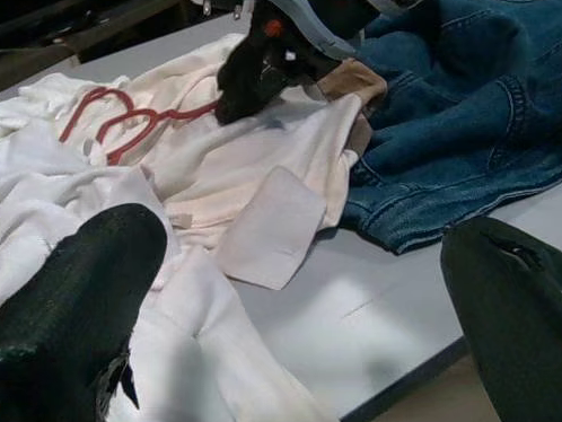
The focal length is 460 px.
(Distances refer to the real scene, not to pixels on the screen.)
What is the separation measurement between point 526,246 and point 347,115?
24.5 cm

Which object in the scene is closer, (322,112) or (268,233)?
(268,233)

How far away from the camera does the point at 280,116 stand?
35.2cm

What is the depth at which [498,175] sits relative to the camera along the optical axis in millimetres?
300

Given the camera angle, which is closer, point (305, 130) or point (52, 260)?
point (52, 260)

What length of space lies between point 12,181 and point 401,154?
0.263m

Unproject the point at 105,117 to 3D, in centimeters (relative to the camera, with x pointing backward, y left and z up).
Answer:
(-47.1, 18.6, 9.9)

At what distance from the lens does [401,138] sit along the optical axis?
1.023 ft

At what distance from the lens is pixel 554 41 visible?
1.160 feet

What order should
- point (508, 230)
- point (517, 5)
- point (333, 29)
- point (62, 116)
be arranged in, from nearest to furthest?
point (508, 230), point (333, 29), point (517, 5), point (62, 116)

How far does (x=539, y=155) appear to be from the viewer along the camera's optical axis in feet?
0.998

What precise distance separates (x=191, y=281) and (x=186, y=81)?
264 mm

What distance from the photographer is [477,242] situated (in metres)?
0.090

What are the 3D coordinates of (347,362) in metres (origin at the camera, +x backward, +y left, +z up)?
(-0.222, -0.031, -0.073)

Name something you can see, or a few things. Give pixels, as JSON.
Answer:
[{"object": "hanger", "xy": [117, 115]}]

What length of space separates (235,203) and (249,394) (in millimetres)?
138

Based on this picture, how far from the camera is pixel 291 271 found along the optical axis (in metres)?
0.269

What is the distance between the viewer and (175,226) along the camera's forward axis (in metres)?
0.312
